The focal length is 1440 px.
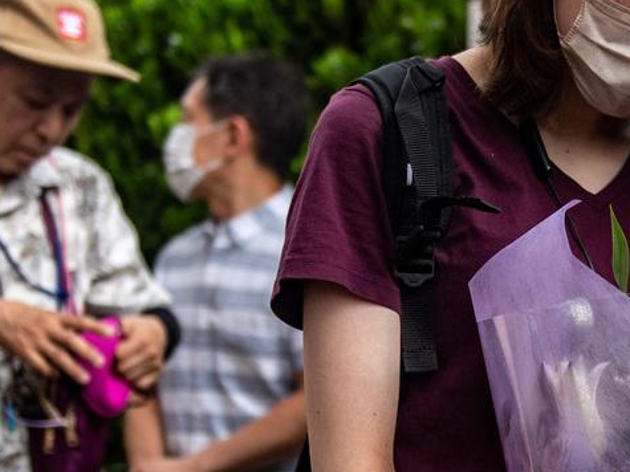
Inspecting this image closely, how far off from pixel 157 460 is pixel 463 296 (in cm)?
232

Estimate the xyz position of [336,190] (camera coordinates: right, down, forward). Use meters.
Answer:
(0.03, -0.06, 1.74)

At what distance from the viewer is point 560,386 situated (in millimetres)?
1537

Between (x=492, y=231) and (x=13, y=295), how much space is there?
161 cm

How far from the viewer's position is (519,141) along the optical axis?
1.85 metres

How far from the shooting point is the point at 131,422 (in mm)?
4036

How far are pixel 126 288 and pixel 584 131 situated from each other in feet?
5.60

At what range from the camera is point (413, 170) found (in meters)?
1.74

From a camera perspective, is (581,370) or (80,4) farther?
(80,4)

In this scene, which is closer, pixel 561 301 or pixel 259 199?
pixel 561 301

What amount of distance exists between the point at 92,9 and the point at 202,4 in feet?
5.78

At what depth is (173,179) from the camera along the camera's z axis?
423cm

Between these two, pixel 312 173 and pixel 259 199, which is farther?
pixel 259 199

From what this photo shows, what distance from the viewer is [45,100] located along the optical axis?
320cm

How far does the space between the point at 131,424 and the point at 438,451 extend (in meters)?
2.41

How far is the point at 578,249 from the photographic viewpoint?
1823 mm

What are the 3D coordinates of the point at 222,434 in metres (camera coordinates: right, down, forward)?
(-0.25, 0.53, 3.86)

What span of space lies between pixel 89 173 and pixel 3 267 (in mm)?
408

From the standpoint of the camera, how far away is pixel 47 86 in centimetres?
320

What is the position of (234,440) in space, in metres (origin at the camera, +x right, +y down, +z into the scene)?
(-0.21, 0.53, 3.74)

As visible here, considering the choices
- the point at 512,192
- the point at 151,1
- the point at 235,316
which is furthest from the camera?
the point at 151,1

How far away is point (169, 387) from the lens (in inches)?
157

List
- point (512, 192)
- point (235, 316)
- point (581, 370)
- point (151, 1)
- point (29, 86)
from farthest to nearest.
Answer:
1. point (151, 1)
2. point (235, 316)
3. point (29, 86)
4. point (512, 192)
5. point (581, 370)
